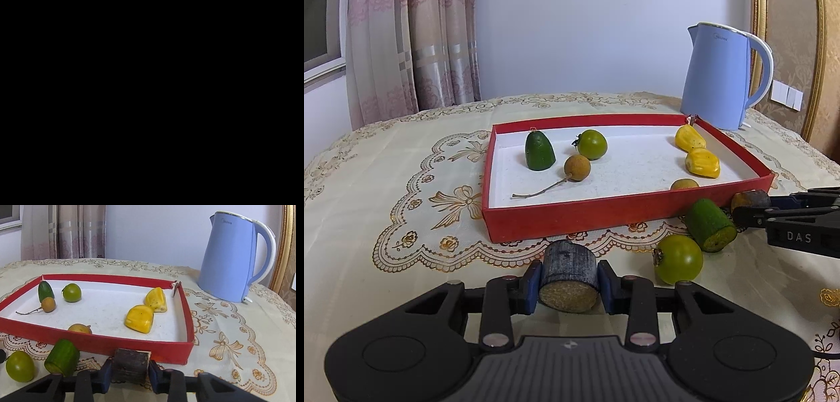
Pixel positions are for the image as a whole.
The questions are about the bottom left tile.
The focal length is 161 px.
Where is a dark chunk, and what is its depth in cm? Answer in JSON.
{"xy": [130, 367], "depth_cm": 14.4}
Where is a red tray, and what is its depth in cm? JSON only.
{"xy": [101, 343], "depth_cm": 17.5}
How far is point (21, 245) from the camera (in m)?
0.799
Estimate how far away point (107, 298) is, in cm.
30.7
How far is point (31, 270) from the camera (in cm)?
48.4
